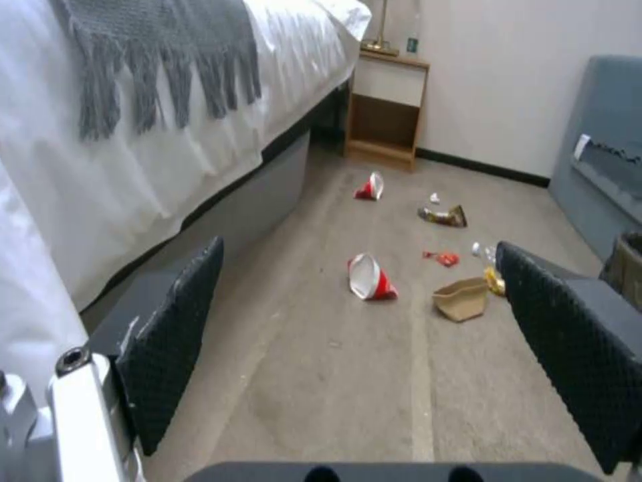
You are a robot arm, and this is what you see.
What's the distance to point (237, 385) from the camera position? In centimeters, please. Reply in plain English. Point (237, 385) lies at roughly 62.0 cm from the camera.
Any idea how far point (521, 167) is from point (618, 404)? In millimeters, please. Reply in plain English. distance from point (521, 167) to point (618, 404) is roughly 2155 mm
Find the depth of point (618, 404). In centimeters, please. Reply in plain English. The z-distance from the camera to point (618, 404) is 7.5 cm.
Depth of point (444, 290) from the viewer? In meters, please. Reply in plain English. Seen from the camera, point (444, 290) lies at a depth of 0.888 m.
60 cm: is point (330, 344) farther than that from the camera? yes
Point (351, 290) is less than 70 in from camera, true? yes
